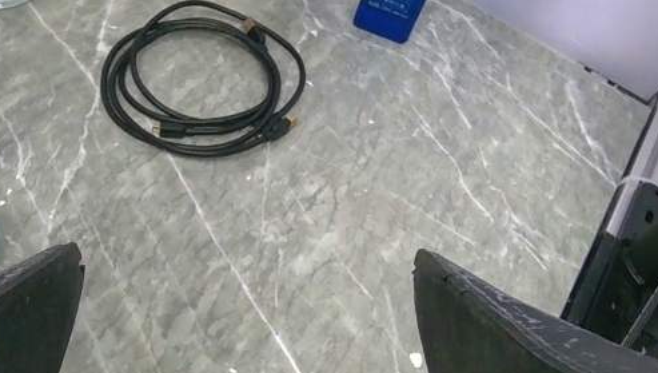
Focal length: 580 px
The depth at the spot at x=163, y=103 is 47.3 cm.
Seen from the camera, the spot at x=227, y=360 lies at a depth of 36.0 cm.
The vector from the spot at x=163, y=103 to the spot at x=227, y=62 has a length of 8.1 cm.
